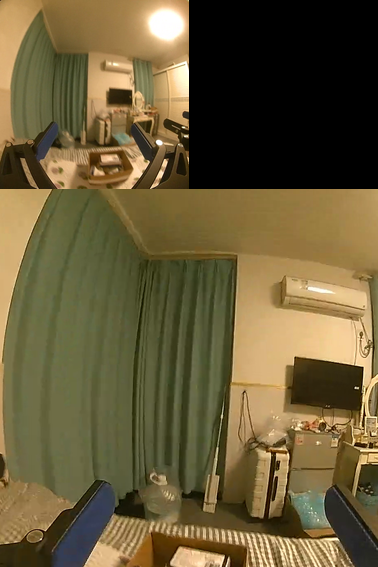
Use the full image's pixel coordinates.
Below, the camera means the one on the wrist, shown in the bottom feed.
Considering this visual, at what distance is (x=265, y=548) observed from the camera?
1.730 feet

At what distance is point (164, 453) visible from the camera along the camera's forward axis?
233.4 centimetres

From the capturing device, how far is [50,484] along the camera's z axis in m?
1.155

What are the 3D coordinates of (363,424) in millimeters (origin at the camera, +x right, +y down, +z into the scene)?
(1592, 385, 1894)

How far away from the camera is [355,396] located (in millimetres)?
1958

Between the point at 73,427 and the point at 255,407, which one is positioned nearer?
the point at 73,427

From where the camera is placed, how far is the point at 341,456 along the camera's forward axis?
6.022 feet

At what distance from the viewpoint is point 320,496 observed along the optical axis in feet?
4.570

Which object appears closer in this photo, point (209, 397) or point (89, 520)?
point (89, 520)

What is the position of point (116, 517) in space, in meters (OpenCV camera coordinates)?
(-0.236, 0.421, 0.677)

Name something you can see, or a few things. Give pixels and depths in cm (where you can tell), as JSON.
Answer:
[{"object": "grey checked blanket", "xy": [287, 548], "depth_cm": 52.2}, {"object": "suitcase", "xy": [268, 483], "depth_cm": 172.4}, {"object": "wrapped tissue pack", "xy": [198, 561], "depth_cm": 38.8}, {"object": "water jug", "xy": [161, 498]}]

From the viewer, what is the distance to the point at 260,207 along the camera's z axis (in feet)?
5.079

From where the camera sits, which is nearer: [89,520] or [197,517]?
[89,520]

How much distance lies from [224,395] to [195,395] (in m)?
0.260

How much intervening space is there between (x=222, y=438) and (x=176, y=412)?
48.8 cm

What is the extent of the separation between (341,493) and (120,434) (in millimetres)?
2139

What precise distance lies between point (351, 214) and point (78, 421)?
2.405 metres

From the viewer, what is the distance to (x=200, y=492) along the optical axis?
89.11 inches
